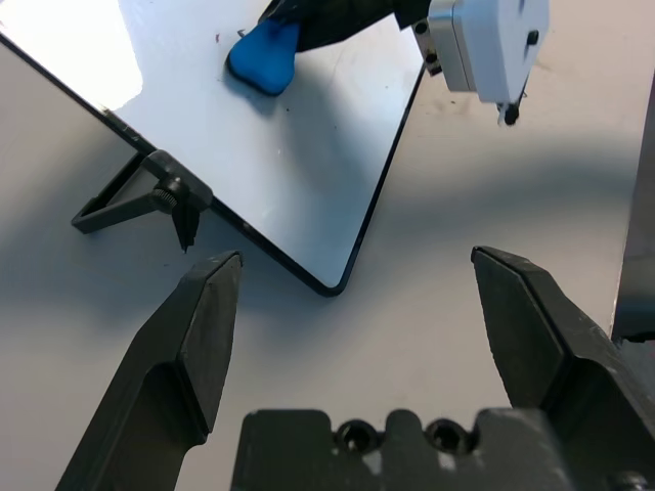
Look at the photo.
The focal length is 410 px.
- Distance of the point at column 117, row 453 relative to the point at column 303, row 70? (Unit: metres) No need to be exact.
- Approximately 0.16 m
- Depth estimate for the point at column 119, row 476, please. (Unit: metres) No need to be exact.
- Approximately 0.05 m
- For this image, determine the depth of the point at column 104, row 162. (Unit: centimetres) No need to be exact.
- Approximately 19 cm
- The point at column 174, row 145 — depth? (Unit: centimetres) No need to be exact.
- Approximately 13 cm
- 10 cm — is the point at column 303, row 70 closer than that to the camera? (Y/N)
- N
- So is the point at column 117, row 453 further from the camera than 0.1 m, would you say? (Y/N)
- N
